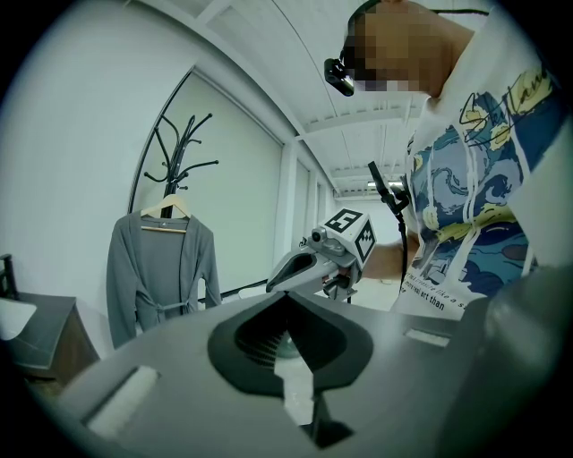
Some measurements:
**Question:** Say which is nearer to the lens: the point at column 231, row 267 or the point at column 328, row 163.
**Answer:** The point at column 231, row 267, it seems.

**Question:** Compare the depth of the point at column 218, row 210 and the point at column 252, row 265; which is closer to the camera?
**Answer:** Closer: the point at column 218, row 210

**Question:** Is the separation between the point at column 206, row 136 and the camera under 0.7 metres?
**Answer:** No.

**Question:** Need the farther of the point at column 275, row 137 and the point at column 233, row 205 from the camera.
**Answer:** The point at column 275, row 137 is more distant.

